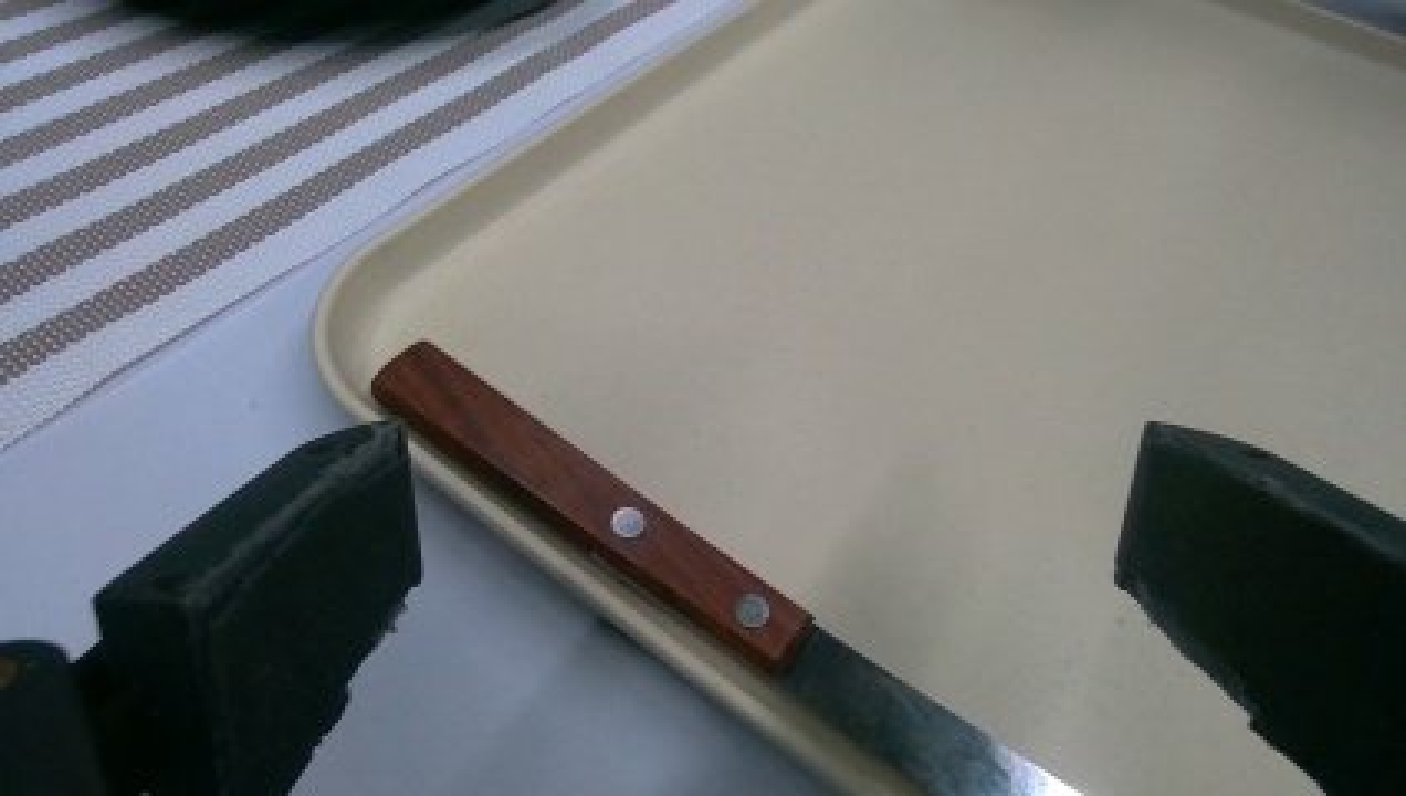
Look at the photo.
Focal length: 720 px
In reality, the brown wooden handle at (588, 505) is 1.3 cm wide.
The longest visible dimension of the brown wooden handle at (588, 505) is 9.8 cm.
